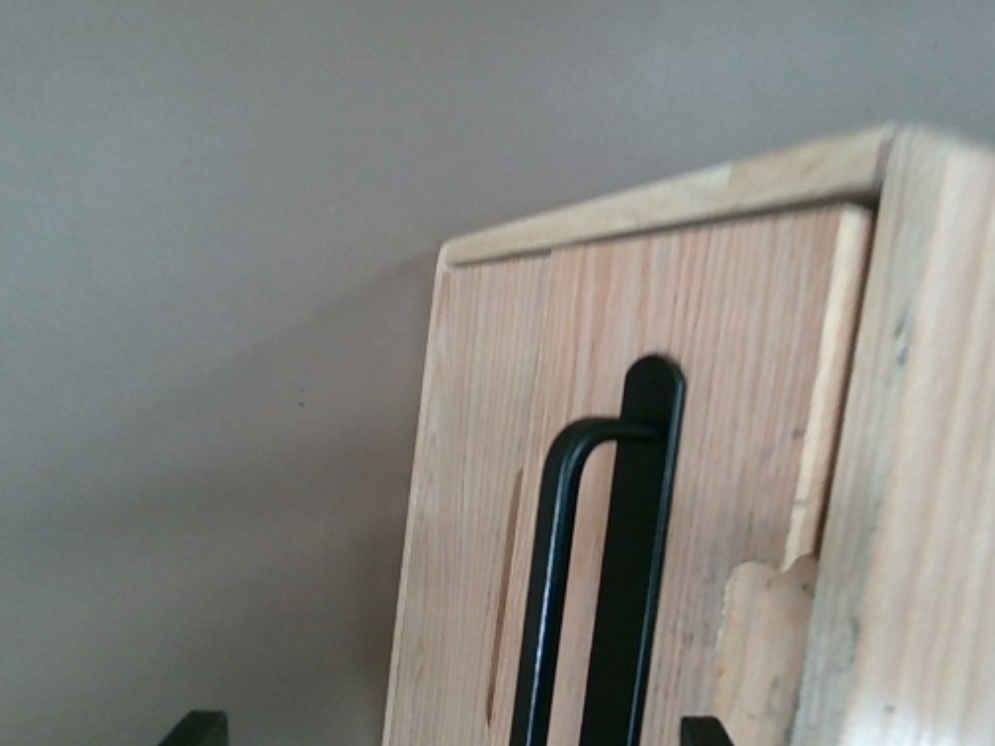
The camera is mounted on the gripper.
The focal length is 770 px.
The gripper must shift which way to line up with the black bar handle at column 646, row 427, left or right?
Right, judging by the image.
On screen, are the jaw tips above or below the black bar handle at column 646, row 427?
The jaw tips appear below the black bar handle at column 646, row 427 in the camera image.
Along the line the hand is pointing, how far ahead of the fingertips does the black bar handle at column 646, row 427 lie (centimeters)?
7.9 cm forward.
